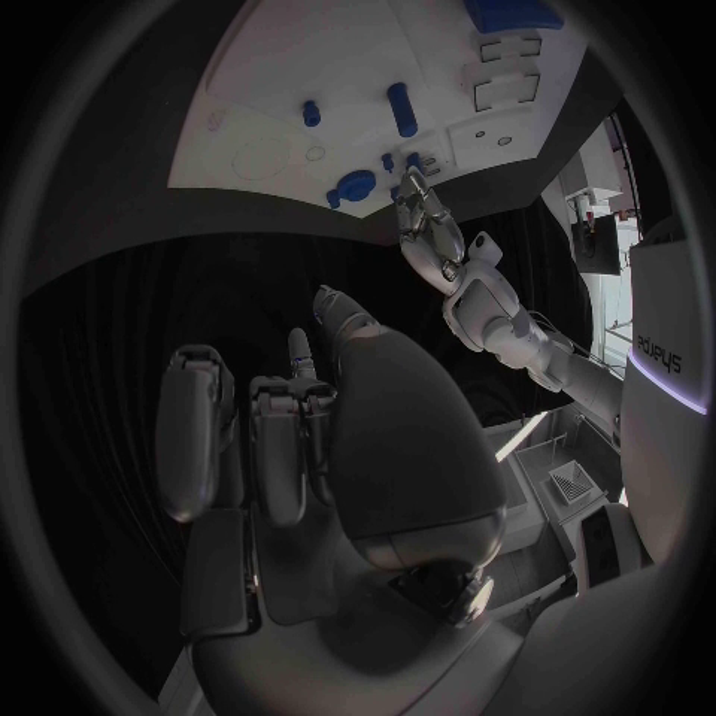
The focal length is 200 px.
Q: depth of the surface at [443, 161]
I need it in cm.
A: 23.6
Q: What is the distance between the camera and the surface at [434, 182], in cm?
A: 30.8
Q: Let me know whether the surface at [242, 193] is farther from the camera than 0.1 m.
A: Yes.
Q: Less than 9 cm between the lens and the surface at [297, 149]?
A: No.
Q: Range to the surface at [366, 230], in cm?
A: 54.3
